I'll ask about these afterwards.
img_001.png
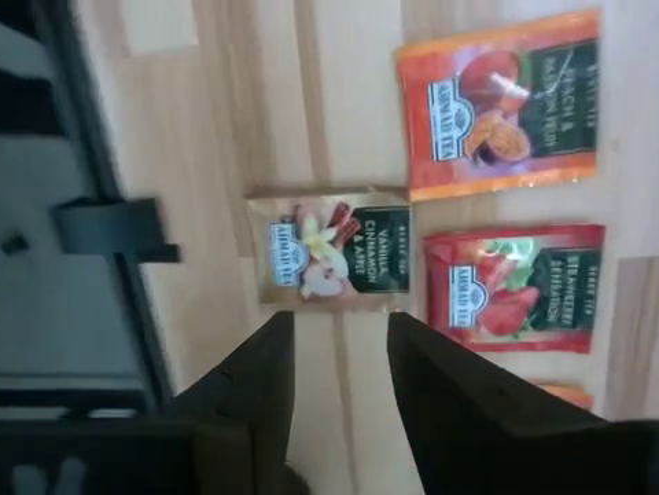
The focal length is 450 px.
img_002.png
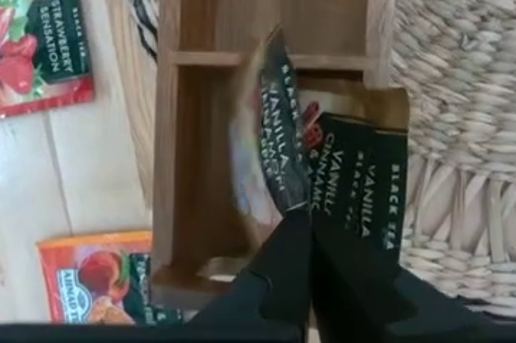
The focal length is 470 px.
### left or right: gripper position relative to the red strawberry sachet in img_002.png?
right

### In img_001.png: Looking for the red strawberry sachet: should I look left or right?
right

